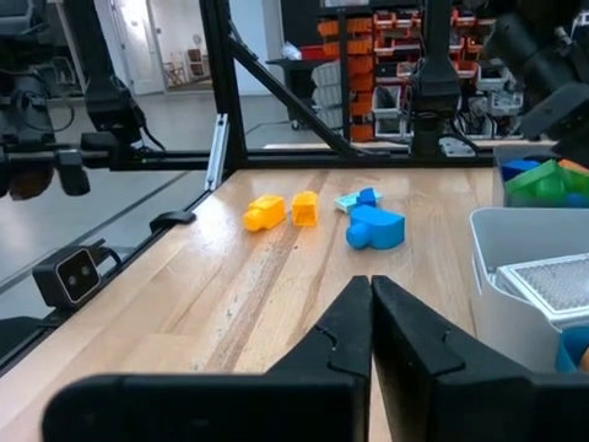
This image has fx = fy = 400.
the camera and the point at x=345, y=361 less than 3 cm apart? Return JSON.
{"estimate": false}
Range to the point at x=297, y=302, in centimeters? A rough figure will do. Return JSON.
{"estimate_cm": 38}
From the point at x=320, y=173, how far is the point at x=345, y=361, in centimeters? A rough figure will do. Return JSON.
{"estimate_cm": 68}
